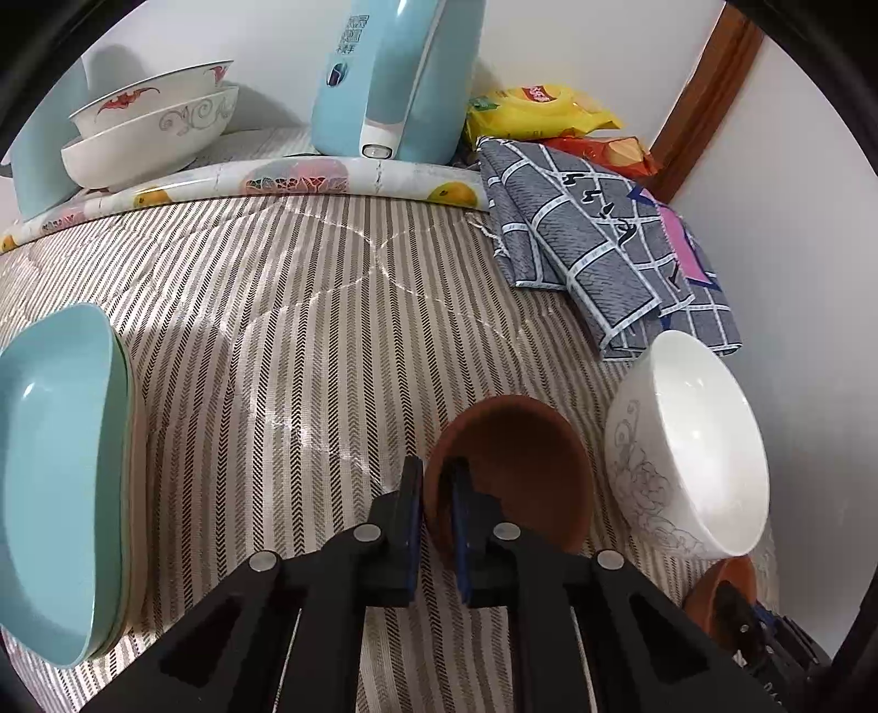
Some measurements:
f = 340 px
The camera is 5.2 inches above the table.
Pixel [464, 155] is 0.8 inches above the table.
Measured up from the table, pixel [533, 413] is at 1.4 inches.
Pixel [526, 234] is 1.1 inches above the table.
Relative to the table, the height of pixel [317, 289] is 0.0 inches.
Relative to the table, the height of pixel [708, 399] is 1.6 inches.
